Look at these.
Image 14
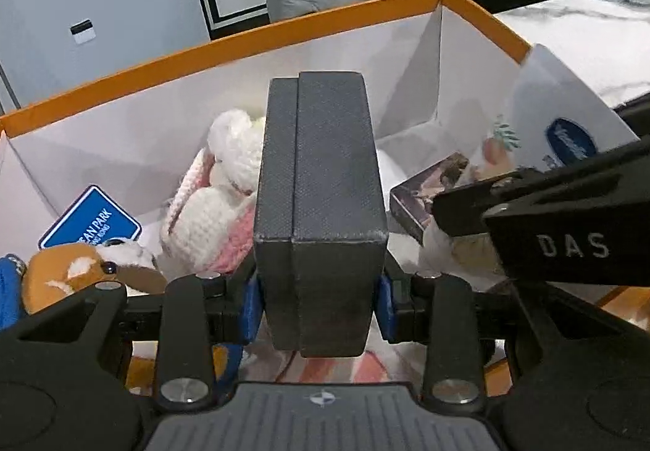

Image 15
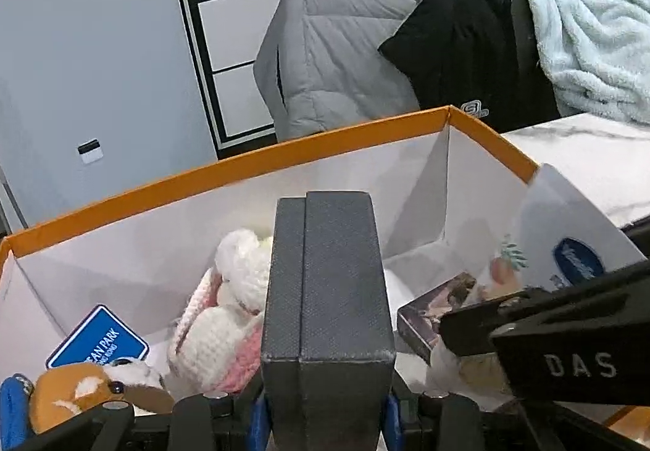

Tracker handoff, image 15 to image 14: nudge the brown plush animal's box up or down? up
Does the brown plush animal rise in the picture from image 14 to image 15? no
